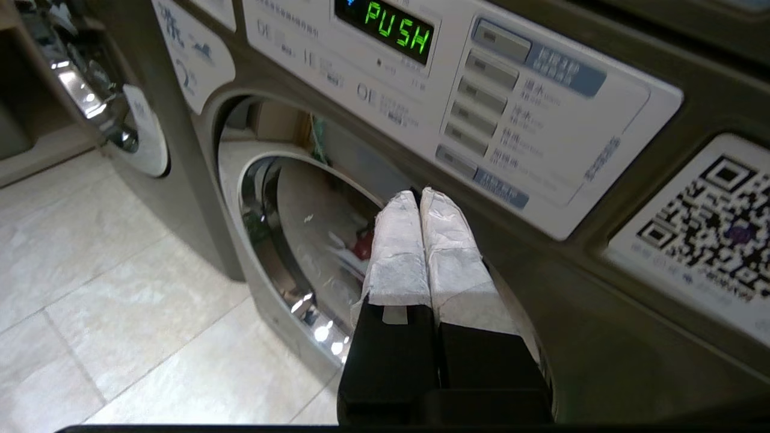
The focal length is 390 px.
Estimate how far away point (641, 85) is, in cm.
15.5
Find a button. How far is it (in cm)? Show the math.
Location: (501, 74)
Opposite edges: (467, 58), (516, 81)
Apparent size = sqrt((516 - 467)^2 + (81 - 58)^2) = 54 px
Physical size ≈ 2.7 cm
Depth = focal length * physical size / apparent size = 390 * 2.7 / 54 = 19.5 cm
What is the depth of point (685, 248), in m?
0.189
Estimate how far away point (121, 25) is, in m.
0.541
